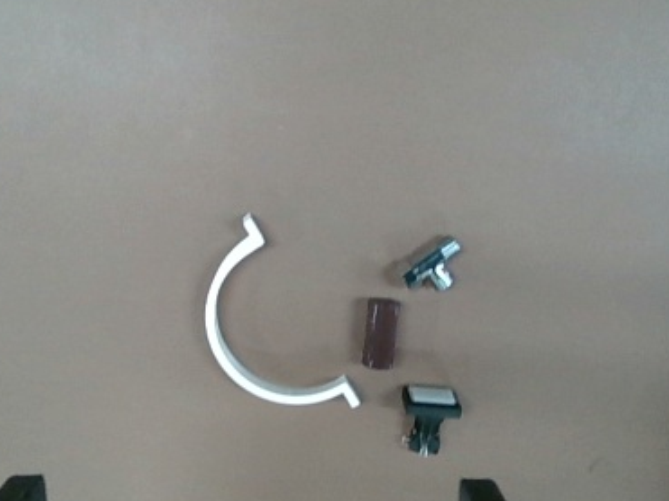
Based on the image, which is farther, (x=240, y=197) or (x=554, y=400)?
(x=554, y=400)

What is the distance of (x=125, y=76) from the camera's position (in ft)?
1.966

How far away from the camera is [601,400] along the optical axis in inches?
26.59

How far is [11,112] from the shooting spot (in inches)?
23.54

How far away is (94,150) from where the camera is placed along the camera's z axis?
1.995 feet

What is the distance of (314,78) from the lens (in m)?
0.610

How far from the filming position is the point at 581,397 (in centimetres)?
67.4

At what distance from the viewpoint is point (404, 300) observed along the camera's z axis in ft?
2.123

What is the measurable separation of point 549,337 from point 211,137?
360 millimetres

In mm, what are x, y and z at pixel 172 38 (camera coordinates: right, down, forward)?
(-140, -183, 597)

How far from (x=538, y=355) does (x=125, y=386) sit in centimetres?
38.8

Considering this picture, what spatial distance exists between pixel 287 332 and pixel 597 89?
35.1 centimetres

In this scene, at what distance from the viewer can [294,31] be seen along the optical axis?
602mm

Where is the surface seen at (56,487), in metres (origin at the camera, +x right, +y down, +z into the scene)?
(-0.268, 0.229, 0.657)

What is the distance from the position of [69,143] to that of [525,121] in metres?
0.404

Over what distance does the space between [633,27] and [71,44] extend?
0.488 m

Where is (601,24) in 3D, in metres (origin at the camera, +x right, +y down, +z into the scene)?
(0.231, -0.196, 0.618)

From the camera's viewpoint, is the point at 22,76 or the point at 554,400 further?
the point at 554,400

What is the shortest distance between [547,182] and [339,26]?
23.1 cm

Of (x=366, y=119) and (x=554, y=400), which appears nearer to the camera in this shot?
(x=366, y=119)

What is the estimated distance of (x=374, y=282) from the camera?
64.3cm
